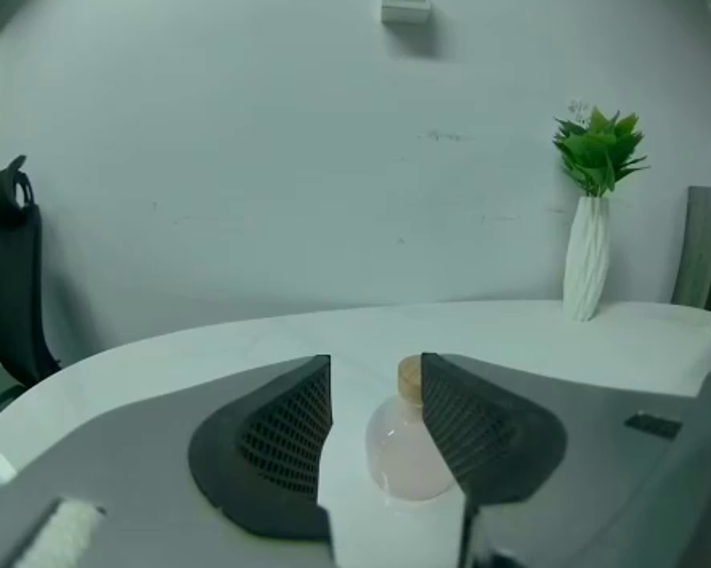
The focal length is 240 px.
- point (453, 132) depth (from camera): 349 mm.
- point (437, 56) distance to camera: 297 mm.
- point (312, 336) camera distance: 382 mm.
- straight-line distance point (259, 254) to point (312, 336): 186 mm.
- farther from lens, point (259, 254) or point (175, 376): Point (259, 254).
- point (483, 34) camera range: 269 mm.
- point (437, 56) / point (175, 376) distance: 651 mm.
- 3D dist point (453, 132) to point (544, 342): 384 mm.
